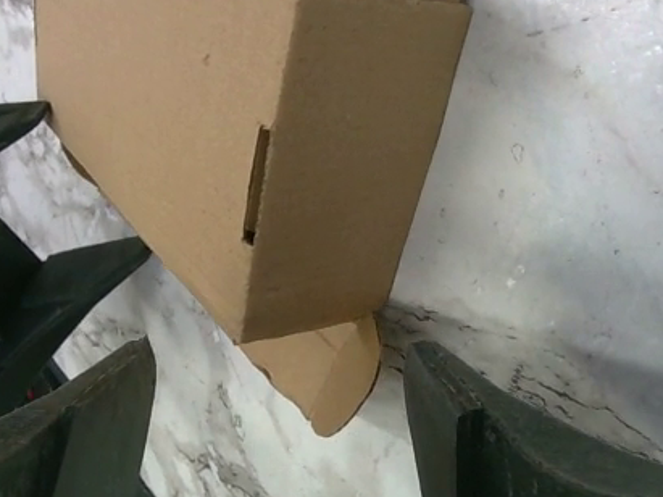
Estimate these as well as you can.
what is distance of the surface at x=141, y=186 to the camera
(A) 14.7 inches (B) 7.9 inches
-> B
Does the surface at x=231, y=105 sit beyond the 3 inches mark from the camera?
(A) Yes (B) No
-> A
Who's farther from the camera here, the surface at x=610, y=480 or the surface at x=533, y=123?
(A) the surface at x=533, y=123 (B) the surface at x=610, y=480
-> A
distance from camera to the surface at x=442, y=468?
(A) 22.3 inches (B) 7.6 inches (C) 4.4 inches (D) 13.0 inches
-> C
